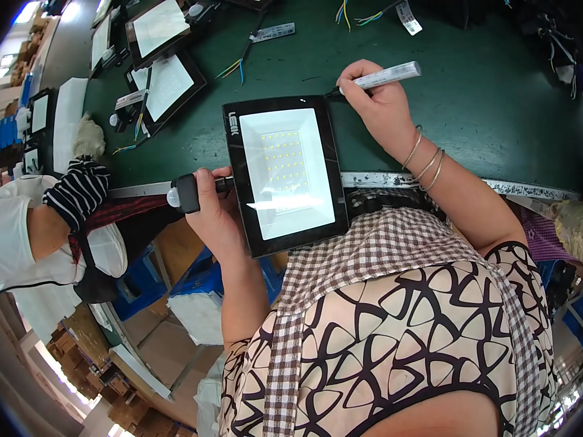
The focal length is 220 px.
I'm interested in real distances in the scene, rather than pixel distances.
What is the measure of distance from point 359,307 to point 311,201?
0.509 feet

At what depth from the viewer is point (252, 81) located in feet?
0.936

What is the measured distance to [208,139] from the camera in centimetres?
32.9

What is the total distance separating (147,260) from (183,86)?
1.569 metres

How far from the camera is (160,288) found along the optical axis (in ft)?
4.641

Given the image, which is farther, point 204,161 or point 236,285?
point 204,161

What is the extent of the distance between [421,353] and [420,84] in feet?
1.071

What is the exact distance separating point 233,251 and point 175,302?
73.0cm

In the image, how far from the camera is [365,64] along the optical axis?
18.8 centimetres

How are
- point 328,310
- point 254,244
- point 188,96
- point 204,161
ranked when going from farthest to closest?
point 204,161
point 188,96
point 254,244
point 328,310

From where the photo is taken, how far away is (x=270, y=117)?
25.3 centimetres

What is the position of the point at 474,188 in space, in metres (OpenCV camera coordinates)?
(0.220, -0.037, 0.201)

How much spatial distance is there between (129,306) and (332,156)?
66.39 inches

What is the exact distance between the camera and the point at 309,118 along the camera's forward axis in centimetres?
26.0

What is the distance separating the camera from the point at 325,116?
0.262 m

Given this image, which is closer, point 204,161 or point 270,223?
point 270,223

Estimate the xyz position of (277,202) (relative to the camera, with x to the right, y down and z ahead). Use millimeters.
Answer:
(-17, -19, 268)

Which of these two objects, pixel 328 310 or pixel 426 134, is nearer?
pixel 328 310

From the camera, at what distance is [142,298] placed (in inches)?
51.51

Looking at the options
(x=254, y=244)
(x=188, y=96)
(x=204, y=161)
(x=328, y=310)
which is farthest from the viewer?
(x=204, y=161)

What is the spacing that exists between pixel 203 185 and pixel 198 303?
2.231ft

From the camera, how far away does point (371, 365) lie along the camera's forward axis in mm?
135

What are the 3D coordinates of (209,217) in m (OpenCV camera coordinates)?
(-0.089, -0.002, 0.233)
